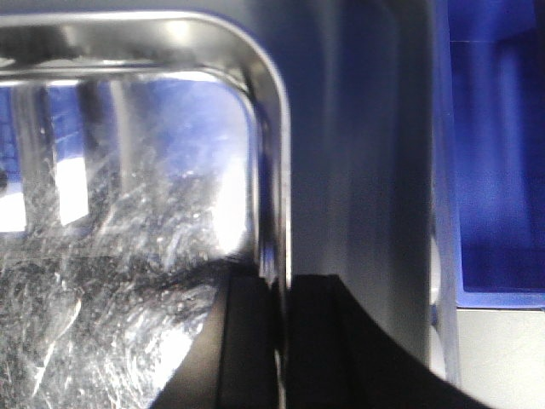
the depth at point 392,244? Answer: The distance from the camera to point 392,244 is 137 millimeters.
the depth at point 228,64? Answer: The distance from the camera to point 228,64 is 128 millimeters.
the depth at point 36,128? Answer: The distance from the camera to point 36,128 is 135 millimeters.
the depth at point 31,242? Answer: The distance from the camera to point 31,242 is 137 millimeters.
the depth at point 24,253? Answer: The distance from the camera to point 24,253 is 137 millimeters.
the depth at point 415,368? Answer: The distance from the camera to point 415,368 is 72 millimeters.
